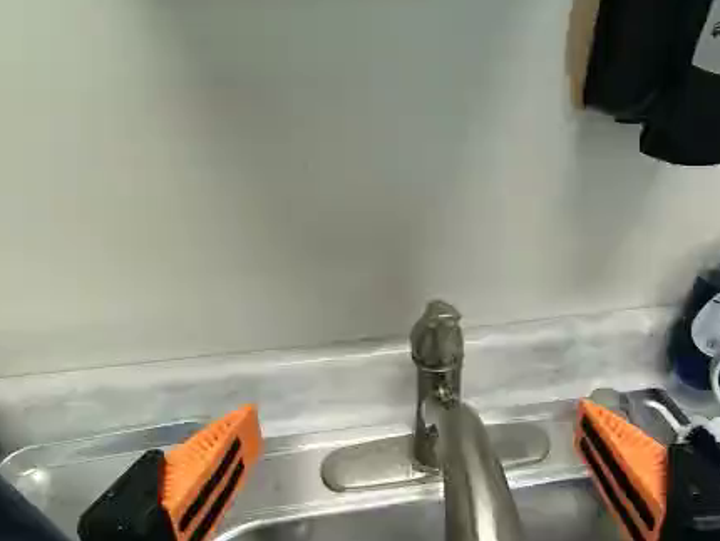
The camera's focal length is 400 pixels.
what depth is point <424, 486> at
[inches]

15.9 inches

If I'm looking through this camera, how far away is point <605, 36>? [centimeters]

31.7 centimeters

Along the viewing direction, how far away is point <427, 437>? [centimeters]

38.7 centimeters

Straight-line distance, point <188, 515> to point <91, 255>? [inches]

14.3 inches

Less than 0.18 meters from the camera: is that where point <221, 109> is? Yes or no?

No

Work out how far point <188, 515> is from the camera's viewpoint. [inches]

5.0 inches

